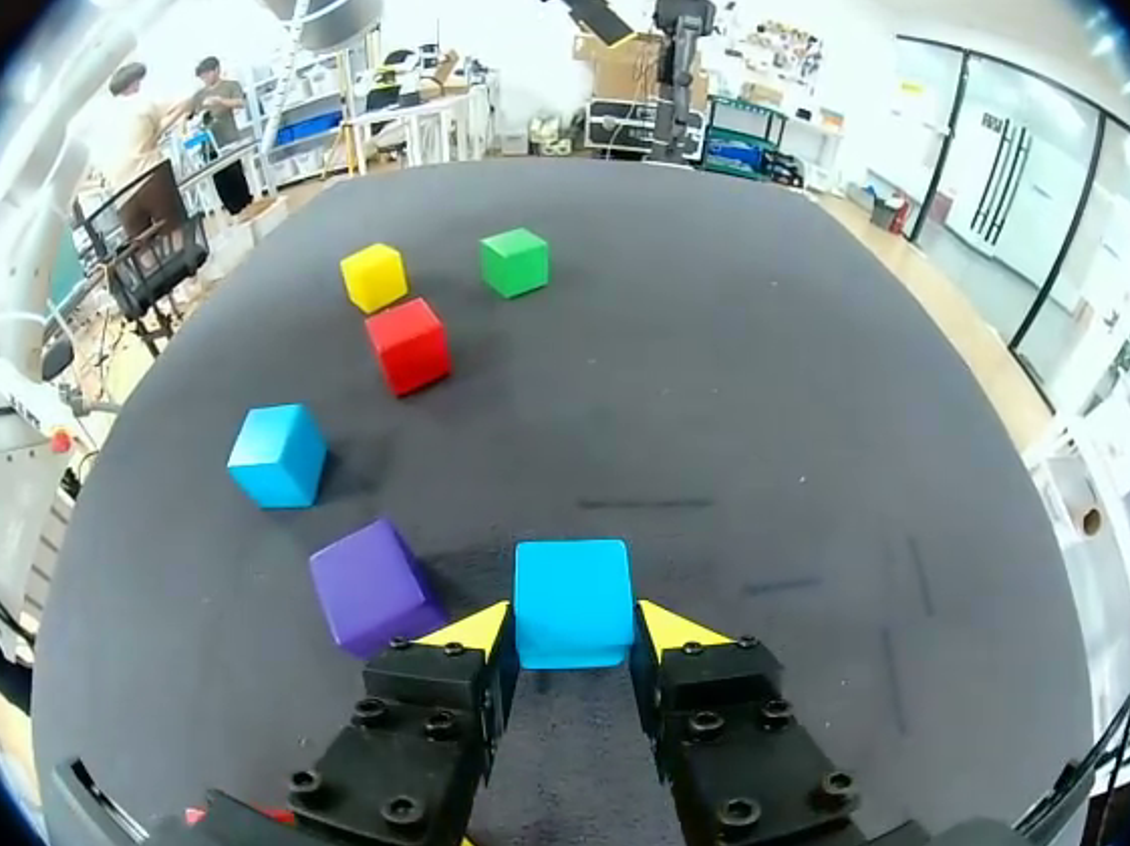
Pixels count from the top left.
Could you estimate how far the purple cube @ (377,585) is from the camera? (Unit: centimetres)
10cm
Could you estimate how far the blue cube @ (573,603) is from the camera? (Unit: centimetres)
10cm
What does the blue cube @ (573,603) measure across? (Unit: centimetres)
3cm
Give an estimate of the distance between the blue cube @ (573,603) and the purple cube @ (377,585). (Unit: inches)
2in
